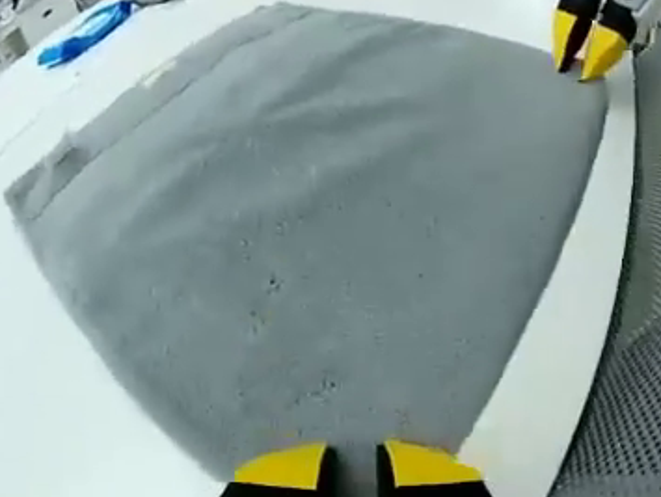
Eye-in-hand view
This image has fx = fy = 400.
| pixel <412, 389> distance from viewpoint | 13.3 centimeters |
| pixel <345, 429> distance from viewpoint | 12.9 centimeters |
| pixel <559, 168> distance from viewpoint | 18.8 centimeters |
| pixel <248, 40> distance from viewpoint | 33.9 centimeters |
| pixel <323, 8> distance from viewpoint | 37.1 centimeters |
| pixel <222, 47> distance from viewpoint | 33.9 centimeters |
